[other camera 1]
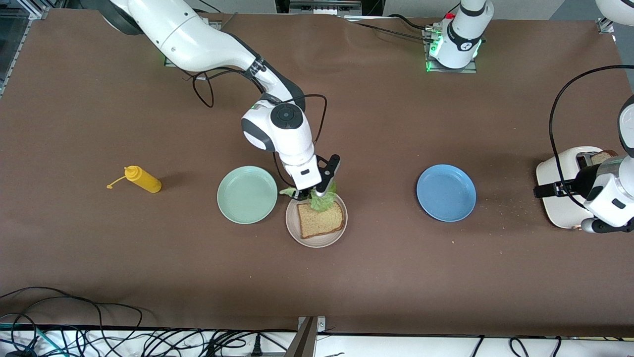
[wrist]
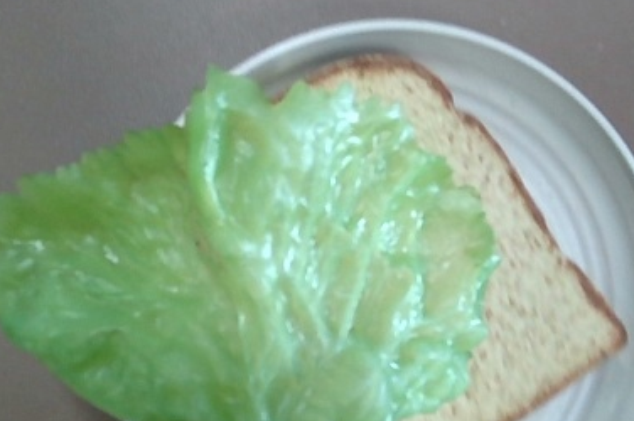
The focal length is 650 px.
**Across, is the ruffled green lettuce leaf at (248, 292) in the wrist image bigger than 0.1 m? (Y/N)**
N

